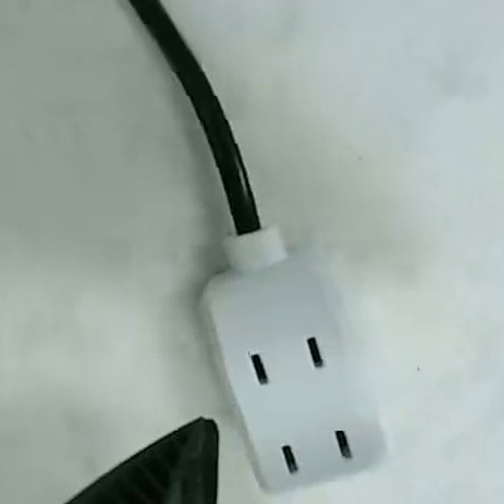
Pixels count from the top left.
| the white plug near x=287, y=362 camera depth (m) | 0.154 |
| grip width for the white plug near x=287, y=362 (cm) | 2.8 |
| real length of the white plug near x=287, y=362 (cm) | 6.2 |
